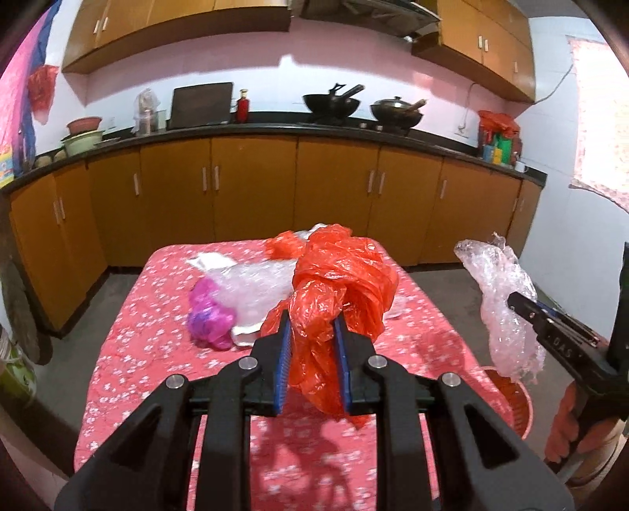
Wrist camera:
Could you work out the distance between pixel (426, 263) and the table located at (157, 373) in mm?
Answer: About 1602 millimetres
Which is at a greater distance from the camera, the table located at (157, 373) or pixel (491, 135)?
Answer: Pixel (491, 135)
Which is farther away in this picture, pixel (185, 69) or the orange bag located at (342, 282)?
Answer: Pixel (185, 69)
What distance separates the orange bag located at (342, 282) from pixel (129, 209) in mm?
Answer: About 1289 millimetres
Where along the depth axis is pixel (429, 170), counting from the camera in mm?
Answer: About 1098 millimetres
